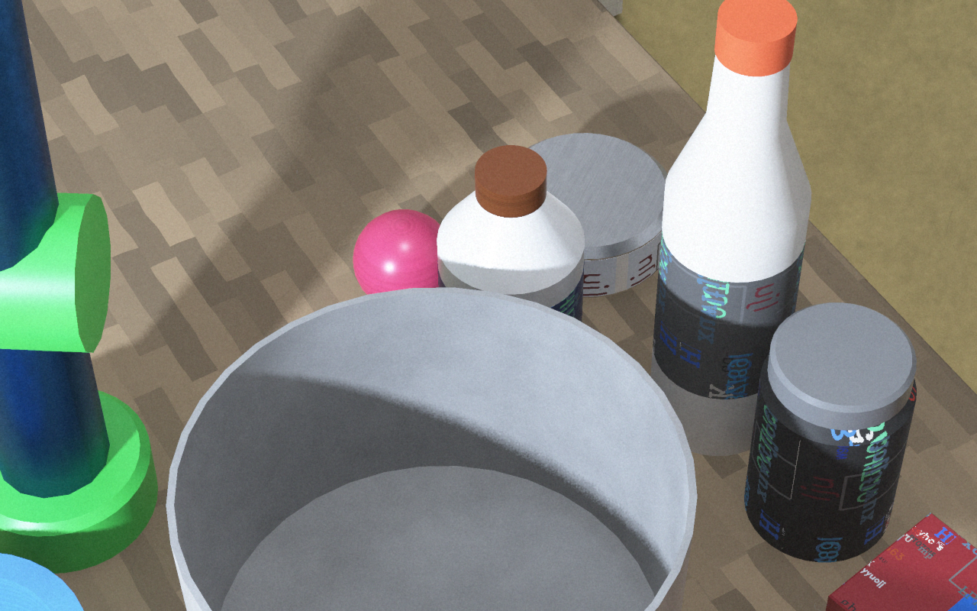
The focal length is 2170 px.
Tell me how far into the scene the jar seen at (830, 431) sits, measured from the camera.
Estimated at 86.7 cm.

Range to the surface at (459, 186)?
It's roughly 108.8 cm from the lens.

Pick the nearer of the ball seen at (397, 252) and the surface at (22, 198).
Closer: the surface at (22, 198)

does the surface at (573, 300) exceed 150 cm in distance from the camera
no

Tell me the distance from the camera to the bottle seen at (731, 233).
Somewhere near 86.8 cm.

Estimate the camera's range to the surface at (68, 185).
Roughly 109.0 cm from the viewpoint.

